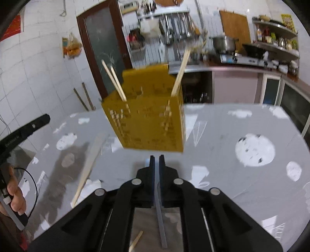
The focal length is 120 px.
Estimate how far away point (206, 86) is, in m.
1.012
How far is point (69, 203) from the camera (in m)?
0.175
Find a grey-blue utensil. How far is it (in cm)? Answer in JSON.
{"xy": [160, 217], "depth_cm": 14.7}
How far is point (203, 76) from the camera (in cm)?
93.6
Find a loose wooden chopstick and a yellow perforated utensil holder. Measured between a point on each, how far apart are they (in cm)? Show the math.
Loose wooden chopstick: at (89, 165), depth ≈ 26.4 cm
Yellow perforated utensil holder: at (151, 126), depth ≈ 22.2 cm
Gap across the image ≈ 19.1 cm
Depth gap = 26.4 - 22.2 = 4.2 cm
Distance = √(gap across the image² + depth gap²) = √(19.1² + 4.2²) = 19.6 cm
